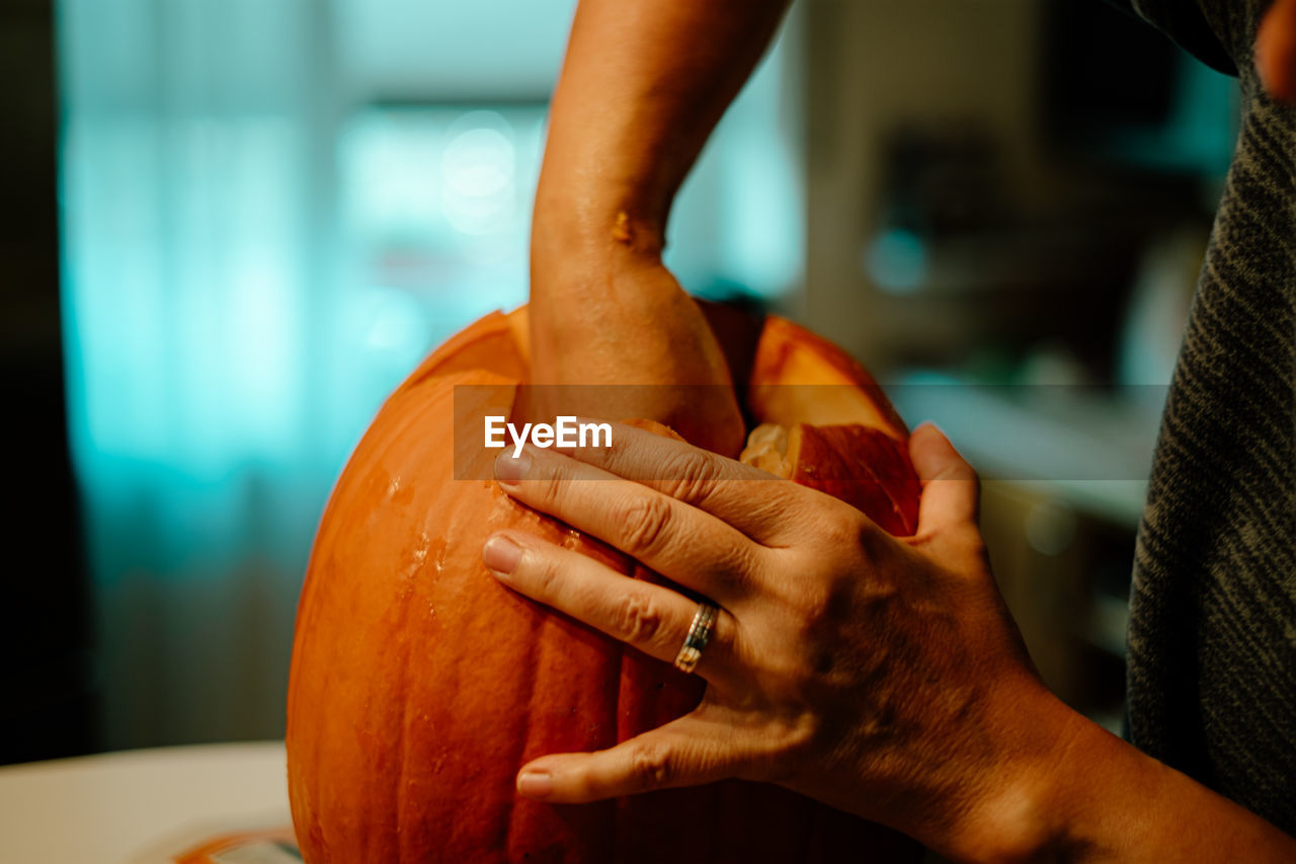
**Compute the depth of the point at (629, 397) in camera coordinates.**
approx. 51.5 cm

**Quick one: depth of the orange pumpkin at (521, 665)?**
approx. 48.1 cm

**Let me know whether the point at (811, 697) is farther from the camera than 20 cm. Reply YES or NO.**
YES

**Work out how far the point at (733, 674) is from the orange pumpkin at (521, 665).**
approx. 7.4 cm

